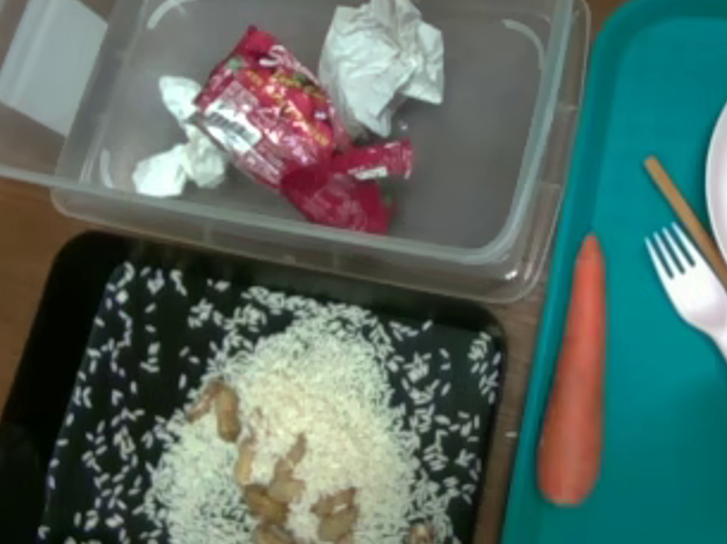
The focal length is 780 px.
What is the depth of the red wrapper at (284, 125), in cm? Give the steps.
True span ≈ 12.3 cm
Endpoints: (215, 70), (390, 208)
Span in the image = √((390 - 215)² + (208 - 70)²) = 223 px
Distance = focal length · true span / span in the image = 780 · 12.3 / 223 = 43.0 cm
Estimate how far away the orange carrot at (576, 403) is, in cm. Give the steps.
True span ≈ 12.7 cm
Endpoints: (562, 505), (599, 245)
Span in the image = √((599 - 562)² + (505 - 245)²) = 263 px
Distance = focal length · true span / span in the image = 780 · 12.7 / 263 = 37.7 cm
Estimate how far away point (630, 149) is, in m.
0.419
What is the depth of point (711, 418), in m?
0.370
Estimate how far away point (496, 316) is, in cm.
41.2
